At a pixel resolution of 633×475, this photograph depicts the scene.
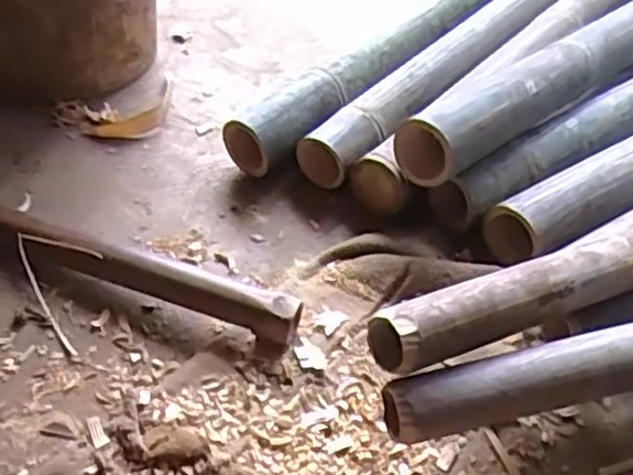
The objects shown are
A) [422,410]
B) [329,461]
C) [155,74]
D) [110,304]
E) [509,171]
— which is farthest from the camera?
[155,74]

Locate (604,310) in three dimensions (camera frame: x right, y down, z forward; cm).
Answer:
(28.2, 7.2, 71.8)

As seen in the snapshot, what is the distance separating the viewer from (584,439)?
677mm

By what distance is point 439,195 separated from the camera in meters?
0.818

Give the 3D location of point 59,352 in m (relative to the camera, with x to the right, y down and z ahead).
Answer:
(-0.248, 0.110, 0.690)

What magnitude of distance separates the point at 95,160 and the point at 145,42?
0.627ft

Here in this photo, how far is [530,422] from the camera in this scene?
0.685 m

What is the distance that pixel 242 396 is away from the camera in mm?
672

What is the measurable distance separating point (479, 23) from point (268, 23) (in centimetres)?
30.2

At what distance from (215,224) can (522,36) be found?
524 mm

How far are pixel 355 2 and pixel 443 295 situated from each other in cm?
74.8

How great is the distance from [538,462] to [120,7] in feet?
2.233

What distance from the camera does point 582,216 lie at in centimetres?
79.8

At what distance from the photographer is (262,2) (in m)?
1.115

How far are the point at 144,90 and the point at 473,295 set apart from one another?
535mm

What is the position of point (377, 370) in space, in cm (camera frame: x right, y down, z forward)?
(5.9, 13.2, 71.3)

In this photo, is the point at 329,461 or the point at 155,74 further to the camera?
the point at 155,74

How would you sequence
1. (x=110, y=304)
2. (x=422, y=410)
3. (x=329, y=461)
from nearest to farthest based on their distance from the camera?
(x=422, y=410) → (x=329, y=461) → (x=110, y=304)

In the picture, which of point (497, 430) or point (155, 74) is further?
point (155, 74)

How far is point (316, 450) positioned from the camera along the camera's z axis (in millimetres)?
644

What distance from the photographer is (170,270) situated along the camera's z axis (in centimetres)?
72.7

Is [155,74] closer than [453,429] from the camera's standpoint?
No

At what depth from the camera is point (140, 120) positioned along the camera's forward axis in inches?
35.64
